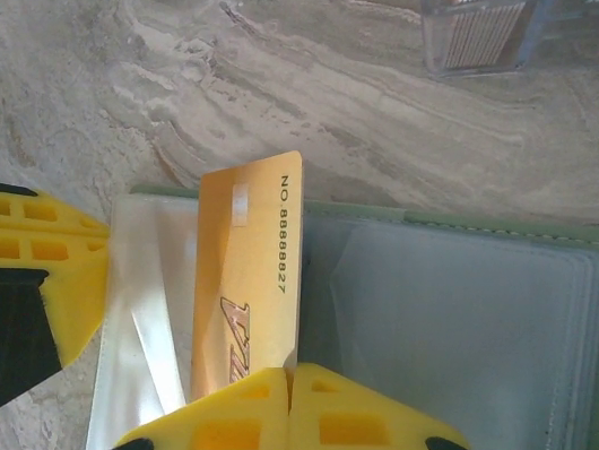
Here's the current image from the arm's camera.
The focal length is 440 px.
The distance between the lens and the card holder at pixel [463, 313] is 10.7 centimetres.
The z-distance from the camera to pixel [327, 57] is 13.0 centimetres.
From the lens, pixel [520, 52] is about 9.7 centimetres away.
For pixel [64, 336] versus pixel [192, 407], closer to the camera is pixel [192, 407].
As the crow flies, the card holder at pixel [463, 313] to pixel [64, 336] is 11.2 centimetres.
Taking depth into account, pixel [547, 180] and pixel [393, 196] are 3.5 centimetres apart.
The distance between the lens and pixel [393, 196] is 11.7 centimetres.
Along the camera's viewing axis, pixel [547, 180] is 10.1 centimetres out.
